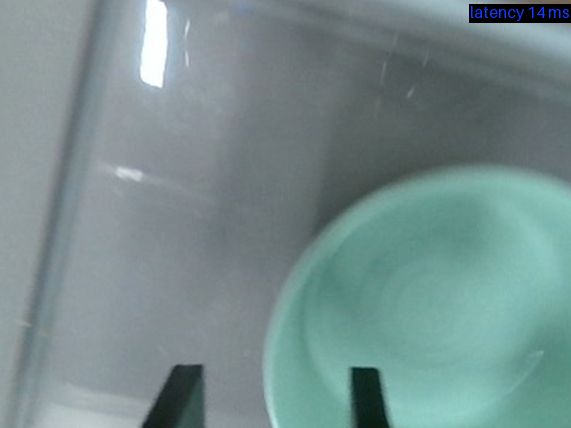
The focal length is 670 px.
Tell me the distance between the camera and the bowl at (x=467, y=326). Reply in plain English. The depth of the bowl at (x=467, y=326) is 240 millimetres.
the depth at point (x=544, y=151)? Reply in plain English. In camera coordinates, point (x=544, y=151) has a depth of 220 millimetres.
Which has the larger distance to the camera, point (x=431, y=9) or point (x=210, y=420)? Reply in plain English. Checking point (x=431, y=9) against point (x=210, y=420), the farther from the camera turns out to be point (x=210, y=420).
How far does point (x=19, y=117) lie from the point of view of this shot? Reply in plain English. From the lens, point (x=19, y=117) is about 214 millimetres away.
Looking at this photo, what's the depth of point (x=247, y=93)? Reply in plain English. The distance from the camera to point (x=247, y=93) is 211 millimetres.
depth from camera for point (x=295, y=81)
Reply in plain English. The camera sees point (x=295, y=81) at a depth of 210 millimetres.
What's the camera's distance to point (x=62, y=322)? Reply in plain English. Point (x=62, y=322) is at a depth of 239 millimetres.
